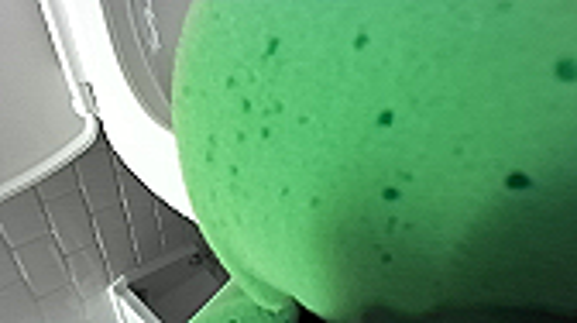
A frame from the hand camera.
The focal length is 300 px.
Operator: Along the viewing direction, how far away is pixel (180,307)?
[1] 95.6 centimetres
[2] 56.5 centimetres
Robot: 1
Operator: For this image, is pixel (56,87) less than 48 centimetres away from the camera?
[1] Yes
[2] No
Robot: 1
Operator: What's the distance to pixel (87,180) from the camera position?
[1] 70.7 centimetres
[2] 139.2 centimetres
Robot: 1
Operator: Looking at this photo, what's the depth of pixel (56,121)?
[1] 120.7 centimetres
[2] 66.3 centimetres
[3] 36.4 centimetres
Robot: 3
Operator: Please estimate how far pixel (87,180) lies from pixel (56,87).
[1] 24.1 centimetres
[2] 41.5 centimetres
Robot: 2
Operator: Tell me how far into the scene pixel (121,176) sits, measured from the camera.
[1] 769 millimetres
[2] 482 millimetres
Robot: 1
